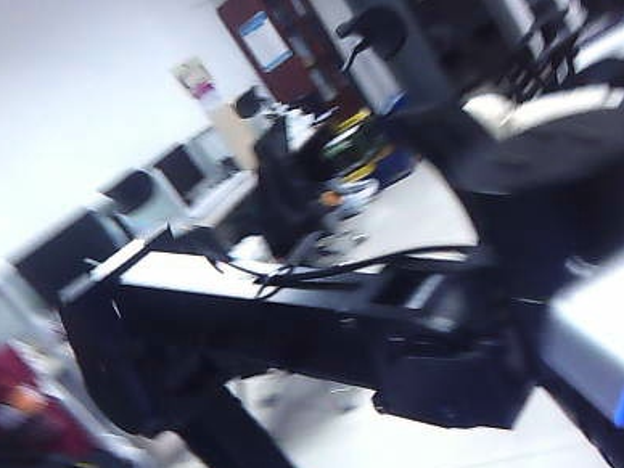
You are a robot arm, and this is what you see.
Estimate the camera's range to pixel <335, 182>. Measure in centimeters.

Around 462.3 cm

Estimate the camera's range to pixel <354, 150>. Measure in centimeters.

Around 466.7 cm

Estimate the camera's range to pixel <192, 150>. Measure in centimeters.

Around 397.4 cm

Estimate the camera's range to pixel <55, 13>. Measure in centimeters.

Around 405.6 cm

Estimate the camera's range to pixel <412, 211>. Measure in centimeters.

Around 395.7 cm

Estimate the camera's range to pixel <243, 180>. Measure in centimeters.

Around 369.1 cm

